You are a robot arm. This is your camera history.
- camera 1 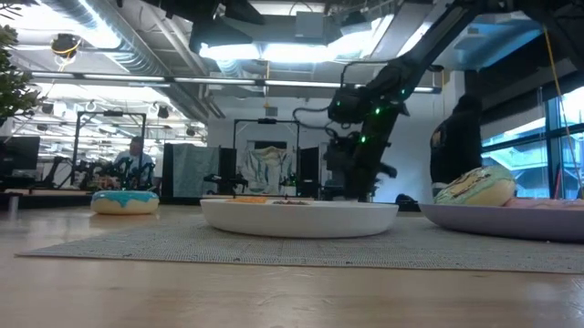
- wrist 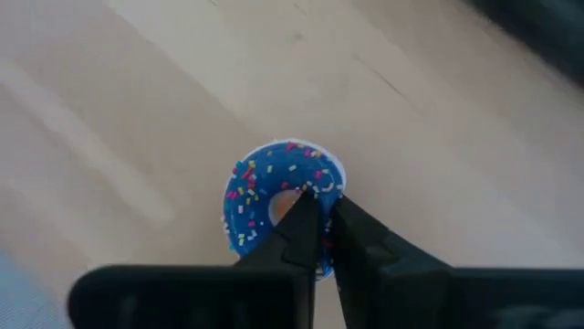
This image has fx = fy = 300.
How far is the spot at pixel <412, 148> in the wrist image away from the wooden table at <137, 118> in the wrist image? They're about 11.8 cm apart.
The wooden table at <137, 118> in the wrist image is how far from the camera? Roughly 12.9 cm.
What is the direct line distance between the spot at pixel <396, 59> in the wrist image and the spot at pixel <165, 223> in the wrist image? Approximately 12.0 cm.
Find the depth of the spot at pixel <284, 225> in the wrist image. Estimated at 7.9 cm.
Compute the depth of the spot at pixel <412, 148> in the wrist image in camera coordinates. It's 12.0 cm away.
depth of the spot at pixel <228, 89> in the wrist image It's roughly 12.7 cm from the lens.
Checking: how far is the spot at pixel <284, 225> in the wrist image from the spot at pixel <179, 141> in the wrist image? I'd say 7.2 cm.
